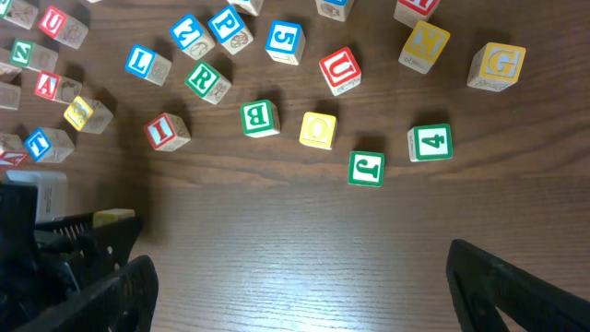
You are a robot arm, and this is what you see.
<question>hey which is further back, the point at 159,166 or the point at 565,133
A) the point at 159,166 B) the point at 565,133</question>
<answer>A) the point at 159,166</answer>
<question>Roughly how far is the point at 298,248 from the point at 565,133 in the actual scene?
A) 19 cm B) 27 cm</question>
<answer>B) 27 cm</answer>
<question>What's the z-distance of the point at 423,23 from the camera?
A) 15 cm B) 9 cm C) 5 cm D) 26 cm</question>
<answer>D) 26 cm</answer>
